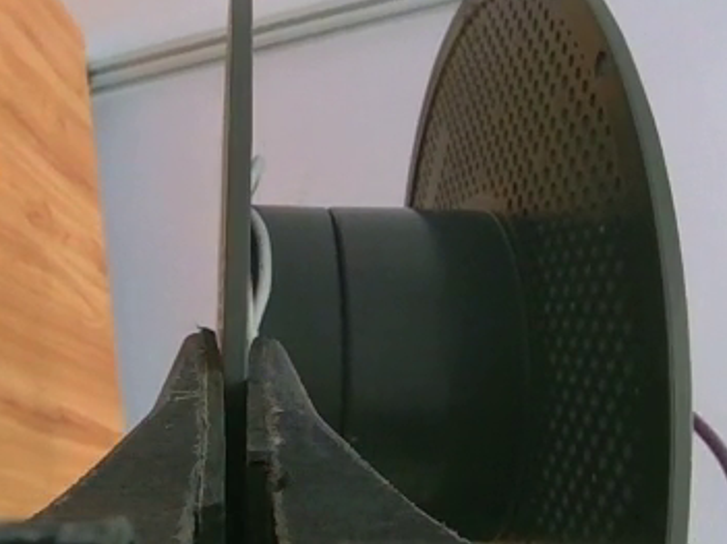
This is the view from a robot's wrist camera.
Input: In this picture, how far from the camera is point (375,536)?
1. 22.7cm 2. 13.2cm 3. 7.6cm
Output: 3
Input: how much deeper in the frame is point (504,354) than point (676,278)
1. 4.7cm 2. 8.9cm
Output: 1
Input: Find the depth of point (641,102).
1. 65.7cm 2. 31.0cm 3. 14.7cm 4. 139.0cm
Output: 3
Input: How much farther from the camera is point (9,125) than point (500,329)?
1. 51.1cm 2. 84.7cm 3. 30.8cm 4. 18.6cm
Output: 1
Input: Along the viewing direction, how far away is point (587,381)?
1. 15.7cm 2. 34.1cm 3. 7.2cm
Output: 1
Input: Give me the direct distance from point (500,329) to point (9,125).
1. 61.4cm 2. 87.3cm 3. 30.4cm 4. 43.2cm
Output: 1
